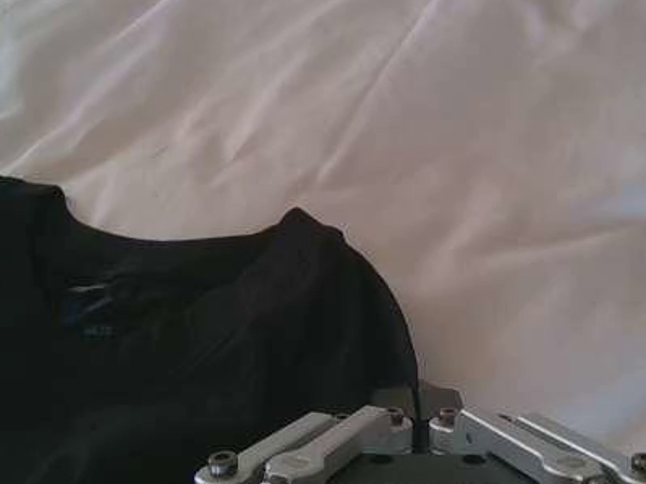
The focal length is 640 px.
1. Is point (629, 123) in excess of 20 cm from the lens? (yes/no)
yes
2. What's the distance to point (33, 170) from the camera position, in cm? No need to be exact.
39 cm
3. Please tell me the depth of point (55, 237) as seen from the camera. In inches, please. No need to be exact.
13 in
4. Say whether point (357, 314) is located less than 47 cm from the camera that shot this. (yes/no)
yes
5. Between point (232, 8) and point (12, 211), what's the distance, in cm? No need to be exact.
22 cm
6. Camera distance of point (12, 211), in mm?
341 mm
